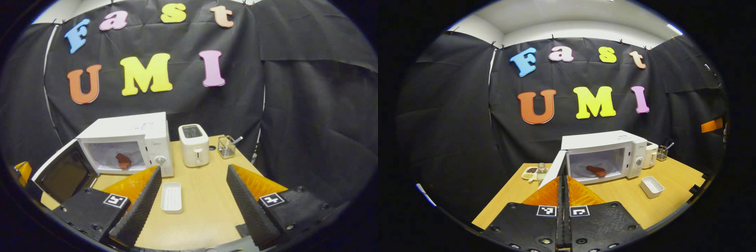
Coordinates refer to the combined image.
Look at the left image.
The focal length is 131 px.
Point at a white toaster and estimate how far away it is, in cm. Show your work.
Position in the image: (193, 144)
Endpoints: (181, 147), (208, 143)
Size in pixels = √((208 − 181)² + (147 − 143)²) = 27 px
True size ≈ 12.7 cm
Distance = focal length × true size / size in pixels = 131 × 12.7 / 27 = 61.6 cm
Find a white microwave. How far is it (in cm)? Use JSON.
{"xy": [138, 129], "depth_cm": 50.2}
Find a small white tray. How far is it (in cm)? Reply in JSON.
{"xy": [172, 197], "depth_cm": 40.6}
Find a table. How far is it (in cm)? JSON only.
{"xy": [204, 212], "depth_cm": 34.3}
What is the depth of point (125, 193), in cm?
7.9
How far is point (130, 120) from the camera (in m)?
0.616
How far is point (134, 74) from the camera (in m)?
0.822
